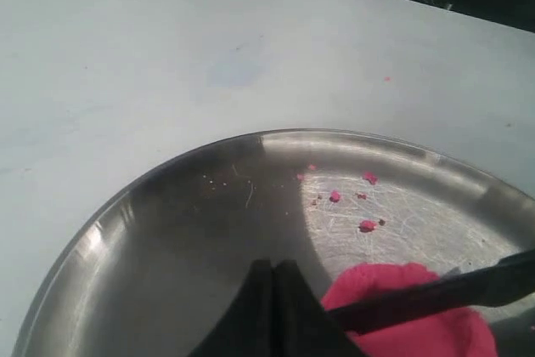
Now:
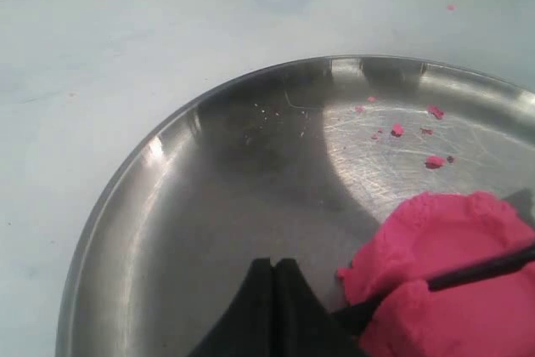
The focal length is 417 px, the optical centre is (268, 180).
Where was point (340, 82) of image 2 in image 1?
[283, 152]
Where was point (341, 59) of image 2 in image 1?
[283, 133]
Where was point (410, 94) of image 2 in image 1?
[347, 162]
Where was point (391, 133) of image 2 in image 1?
[330, 198]
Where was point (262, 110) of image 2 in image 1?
[210, 181]
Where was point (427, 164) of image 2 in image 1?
[361, 228]
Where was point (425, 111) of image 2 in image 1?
[361, 177]
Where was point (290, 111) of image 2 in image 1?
[236, 181]
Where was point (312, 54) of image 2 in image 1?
[261, 125]
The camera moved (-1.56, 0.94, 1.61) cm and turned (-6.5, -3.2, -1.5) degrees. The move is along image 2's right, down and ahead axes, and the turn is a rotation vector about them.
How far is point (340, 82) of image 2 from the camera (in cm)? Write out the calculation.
Same point in image 1: (283, 152)
Lens distortion: small
Without the rotation = (283, 152) rotated by (6.5, 3.2, 1.5) degrees = (308, 104)
Parallax in x = 308 - 340 = -32 px
Pixels from centre = 308 - 268 = 40 px
Depth = (focal length * move right - pixels from centre * move ahead) / parallax = (417 * (-1.56) - 40 * 1.61) / (-32) = (-650.52 - 64.4) / (-32) = -714.92 / (-32) = 22.3 cm
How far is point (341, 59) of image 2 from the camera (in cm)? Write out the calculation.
Same point in image 1: (283, 133)
Lens distortion: small
Without the rotation = (283, 133) rotated by (6.5, 3.2, 1.5) degrees = (309, 85)
Parallax in x = 309 - 341 = -32 px
Pixels from centre = 309 - 268 = 41 px
Depth = (focal length * move right - pixels from centre * move ahead) / parallax = (417 * (-1.56) - 41 * 1.61) / (-32) = (-650.52 - 66.01) / (-32) = -716.53 / (-32) = 22.4 cm
